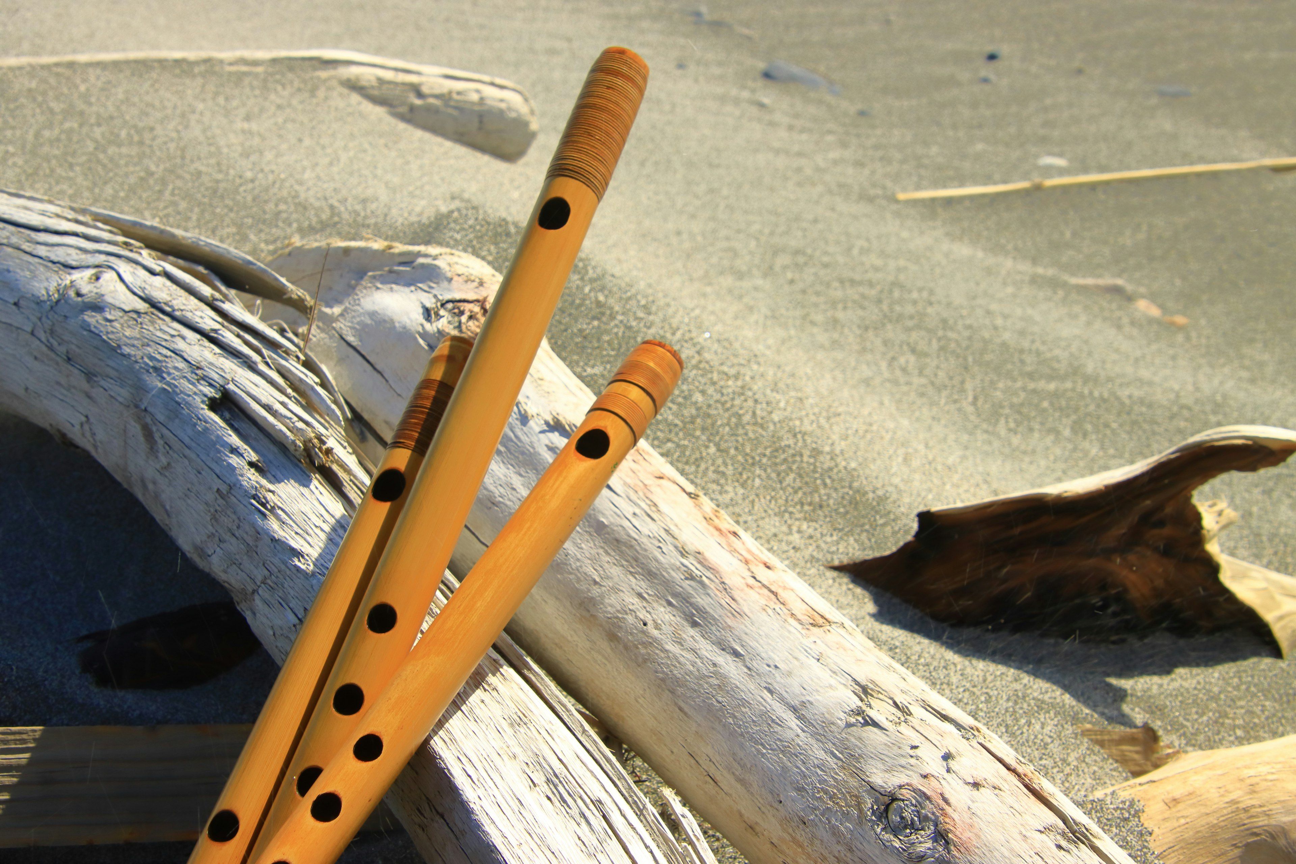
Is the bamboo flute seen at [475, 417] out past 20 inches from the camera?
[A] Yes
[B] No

[B] No

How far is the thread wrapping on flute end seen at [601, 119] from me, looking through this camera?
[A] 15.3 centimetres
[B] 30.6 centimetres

[B] 30.6 centimetres

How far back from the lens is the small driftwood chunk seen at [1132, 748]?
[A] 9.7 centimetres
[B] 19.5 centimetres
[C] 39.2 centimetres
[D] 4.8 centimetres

[C] 39.2 centimetres

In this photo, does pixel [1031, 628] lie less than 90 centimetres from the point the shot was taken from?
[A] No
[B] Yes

[B] Yes

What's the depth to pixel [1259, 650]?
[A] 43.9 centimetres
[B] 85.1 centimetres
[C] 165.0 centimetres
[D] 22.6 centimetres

[A] 43.9 centimetres

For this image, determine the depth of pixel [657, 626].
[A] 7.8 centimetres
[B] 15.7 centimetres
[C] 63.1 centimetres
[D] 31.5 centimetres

[D] 31.5 centimetres

